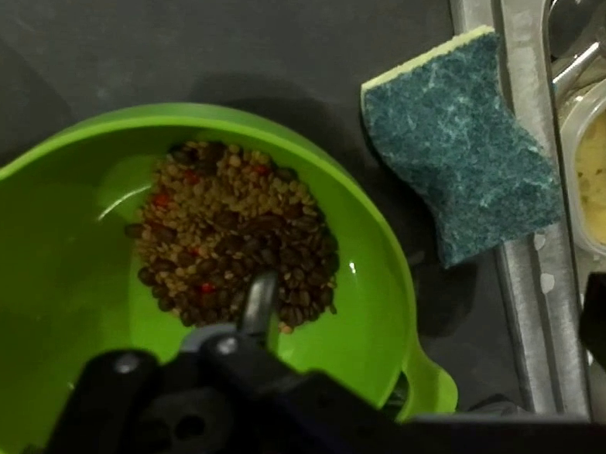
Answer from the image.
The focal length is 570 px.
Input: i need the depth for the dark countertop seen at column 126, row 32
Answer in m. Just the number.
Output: 0.260
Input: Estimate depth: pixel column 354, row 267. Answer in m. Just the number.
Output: 0.281
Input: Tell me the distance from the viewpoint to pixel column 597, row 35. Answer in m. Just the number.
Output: 0.397
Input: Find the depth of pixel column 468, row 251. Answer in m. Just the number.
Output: 0.298
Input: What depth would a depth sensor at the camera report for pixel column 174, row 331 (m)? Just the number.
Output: 0.311
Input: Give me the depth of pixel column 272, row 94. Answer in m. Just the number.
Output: 0.276
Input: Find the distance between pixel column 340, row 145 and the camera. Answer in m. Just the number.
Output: 0.288
